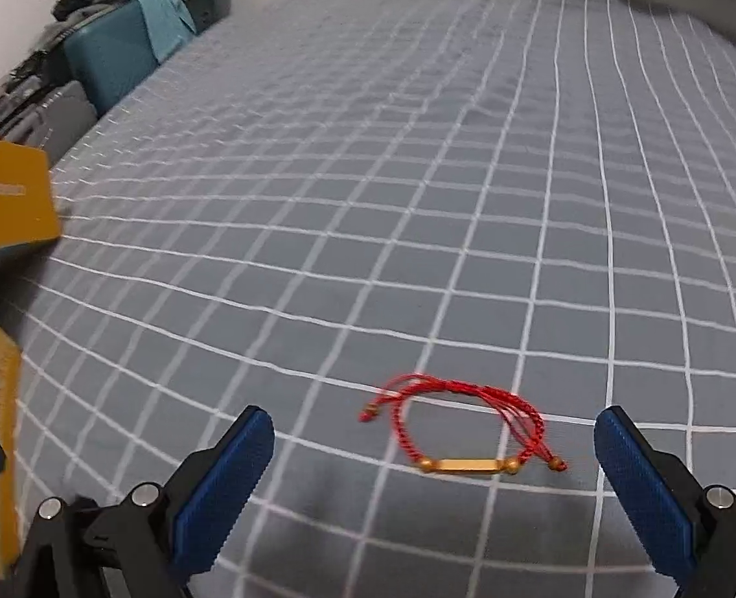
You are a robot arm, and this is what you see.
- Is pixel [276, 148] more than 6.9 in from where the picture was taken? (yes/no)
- yes
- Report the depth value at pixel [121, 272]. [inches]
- 12 in
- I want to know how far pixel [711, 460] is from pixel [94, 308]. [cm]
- 44 cm
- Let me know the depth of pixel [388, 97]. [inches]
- 18 in
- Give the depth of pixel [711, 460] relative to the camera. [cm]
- 13 cm
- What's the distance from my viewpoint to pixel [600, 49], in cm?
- 49 cm
